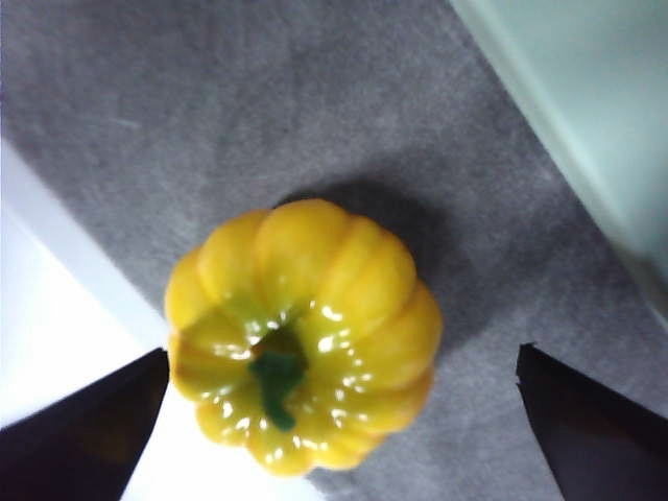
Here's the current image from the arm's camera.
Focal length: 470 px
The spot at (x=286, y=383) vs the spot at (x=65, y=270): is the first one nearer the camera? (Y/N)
Y
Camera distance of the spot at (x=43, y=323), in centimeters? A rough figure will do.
20 cm
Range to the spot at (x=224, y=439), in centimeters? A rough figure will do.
13 cm
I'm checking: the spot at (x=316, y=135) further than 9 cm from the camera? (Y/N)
Y
